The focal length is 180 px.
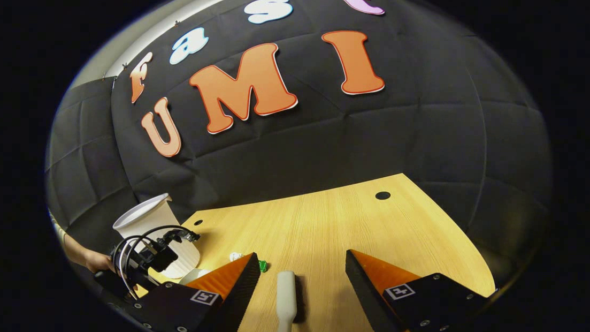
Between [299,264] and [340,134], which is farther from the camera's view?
[340,134]

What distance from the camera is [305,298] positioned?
234 mm

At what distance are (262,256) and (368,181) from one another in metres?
0.493

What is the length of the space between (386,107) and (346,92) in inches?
6.02

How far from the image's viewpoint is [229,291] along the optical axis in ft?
0.244

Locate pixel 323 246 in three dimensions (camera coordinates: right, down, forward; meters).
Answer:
(0.071, 0.223, 0.377)

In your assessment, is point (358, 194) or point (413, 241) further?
point (358, 194)

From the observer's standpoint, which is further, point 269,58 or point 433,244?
point 269,58

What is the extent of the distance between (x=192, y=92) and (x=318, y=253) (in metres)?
0.727

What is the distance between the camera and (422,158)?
560 millimetres

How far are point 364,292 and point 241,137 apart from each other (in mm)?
597

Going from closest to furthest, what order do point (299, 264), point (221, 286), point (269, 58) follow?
1. point (221, 286)
2. point (299, 264)
3. point (269, 58)

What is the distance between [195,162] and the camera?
63.9 cm

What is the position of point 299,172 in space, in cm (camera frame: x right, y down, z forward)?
(1.6, 2.8, 63.2)

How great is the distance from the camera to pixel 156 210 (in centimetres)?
32.3

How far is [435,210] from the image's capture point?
343 millimetres

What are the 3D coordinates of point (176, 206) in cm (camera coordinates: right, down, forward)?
(-65.8, 24.3, 75.6)

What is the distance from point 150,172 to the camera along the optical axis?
26.37 inches

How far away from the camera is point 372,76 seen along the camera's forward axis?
458 mm

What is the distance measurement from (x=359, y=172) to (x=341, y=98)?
0.308 metres

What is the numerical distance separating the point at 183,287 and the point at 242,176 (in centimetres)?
61.3

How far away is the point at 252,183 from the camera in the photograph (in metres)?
0.669

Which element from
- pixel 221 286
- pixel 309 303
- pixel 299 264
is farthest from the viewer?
pixel 299 264
